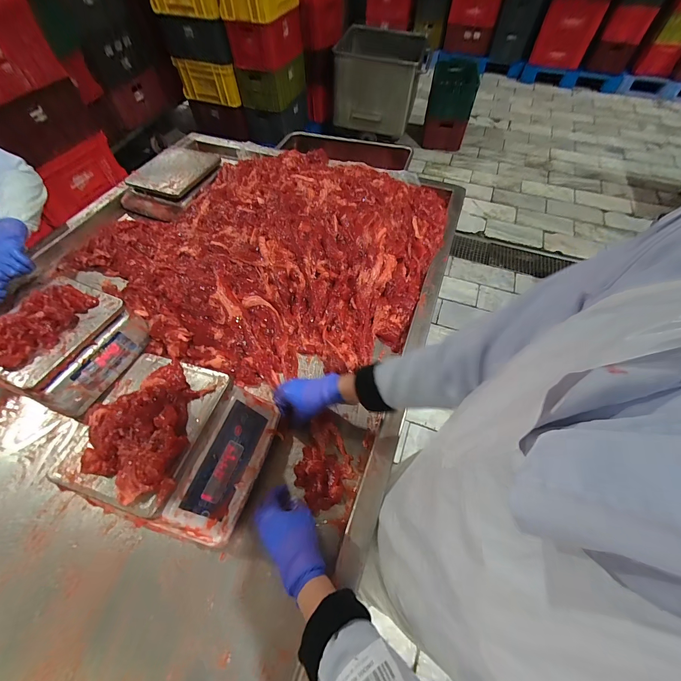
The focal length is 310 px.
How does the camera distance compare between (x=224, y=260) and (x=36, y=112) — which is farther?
(x=36, y=112)

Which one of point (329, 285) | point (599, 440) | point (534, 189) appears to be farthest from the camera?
point (534, 189)

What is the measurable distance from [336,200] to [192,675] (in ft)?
3.009

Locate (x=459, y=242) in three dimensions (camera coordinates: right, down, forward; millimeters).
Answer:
(795, -652, 2044)

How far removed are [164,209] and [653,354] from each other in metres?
1.045

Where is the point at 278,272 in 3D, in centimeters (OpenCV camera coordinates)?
(-14.6, -16.2, 72.4)

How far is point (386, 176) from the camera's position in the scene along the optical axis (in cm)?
92.6

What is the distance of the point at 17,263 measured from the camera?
66.3cm

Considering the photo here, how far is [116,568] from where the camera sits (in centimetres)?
47.9

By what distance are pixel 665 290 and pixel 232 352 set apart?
2.109 feet

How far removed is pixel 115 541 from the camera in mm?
494

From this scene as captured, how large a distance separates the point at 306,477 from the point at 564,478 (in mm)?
440

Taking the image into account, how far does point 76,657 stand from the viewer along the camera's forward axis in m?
0.421

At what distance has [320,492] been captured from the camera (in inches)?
19.93

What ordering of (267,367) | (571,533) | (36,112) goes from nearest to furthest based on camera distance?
(571,533) < (267,367) < (36,112)

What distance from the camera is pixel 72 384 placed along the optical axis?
1.897 ft

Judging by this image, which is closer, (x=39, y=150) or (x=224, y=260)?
(x=224, y=260)

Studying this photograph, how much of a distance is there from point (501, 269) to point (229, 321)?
1.822 metres

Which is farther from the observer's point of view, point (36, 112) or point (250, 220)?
point (36, 112)

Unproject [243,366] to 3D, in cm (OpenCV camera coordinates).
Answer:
(-20.4, 5.4, 64.1)

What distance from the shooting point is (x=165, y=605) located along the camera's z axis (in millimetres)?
450

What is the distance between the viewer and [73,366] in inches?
22.73

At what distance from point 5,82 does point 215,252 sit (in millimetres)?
1522
